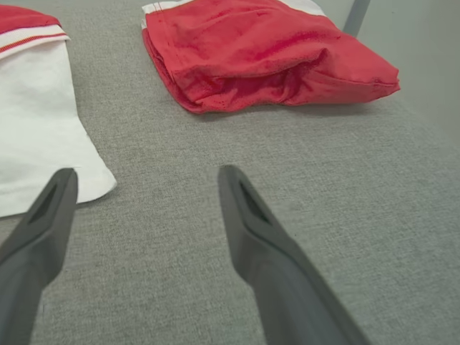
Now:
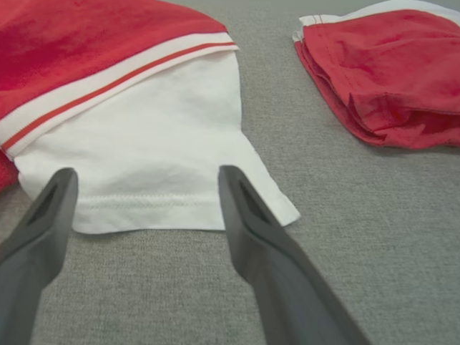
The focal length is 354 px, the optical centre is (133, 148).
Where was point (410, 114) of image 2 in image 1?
[223, 82]
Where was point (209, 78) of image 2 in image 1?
[40, 69]
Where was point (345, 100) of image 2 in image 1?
[172, 77]
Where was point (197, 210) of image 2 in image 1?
[21, 195]
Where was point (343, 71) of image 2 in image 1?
[175, 51]
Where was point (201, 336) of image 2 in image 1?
hidden
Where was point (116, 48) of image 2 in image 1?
out of view
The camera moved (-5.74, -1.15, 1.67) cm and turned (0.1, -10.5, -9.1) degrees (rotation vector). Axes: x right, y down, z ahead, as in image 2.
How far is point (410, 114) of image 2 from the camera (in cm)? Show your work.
Match in image 1: (223, 82)
Lens distortion: too large to triangulate
Depth by eye ≈ 21.2 cm
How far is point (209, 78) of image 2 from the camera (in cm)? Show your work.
Match in image 1: (40, 69)
Lens distortion: small
Without the rotation = (40, 69) rotated by (-0.1, 10.5, 9.1) degrees = (120, 63)
Shift in x = 120 − 209 = -89 px
Pixels from centre = 120 − 133 = -13 px
Depth = (focal length × move right − pixels from centre × move ahead) / shift = (354 × (-5.74) − (-13) × 1.67) / (-89) = (-2031.96 − (-21.71)) / (-89) = -2010.25 / (-89) = 22.6 cm
